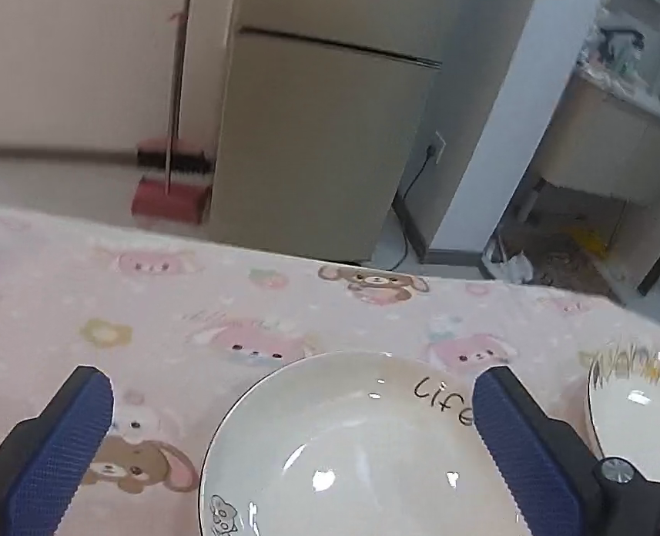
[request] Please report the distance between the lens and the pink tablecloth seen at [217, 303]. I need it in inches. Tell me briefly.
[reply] About 13.2 in from the camera.
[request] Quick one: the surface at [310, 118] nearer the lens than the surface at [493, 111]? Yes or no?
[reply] yes
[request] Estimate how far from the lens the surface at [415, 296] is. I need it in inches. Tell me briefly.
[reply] About 15.7 in.
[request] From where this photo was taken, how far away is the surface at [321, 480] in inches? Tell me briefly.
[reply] Roughly 10.1 in.
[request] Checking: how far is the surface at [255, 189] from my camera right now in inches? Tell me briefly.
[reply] Looks like 49.2 in.
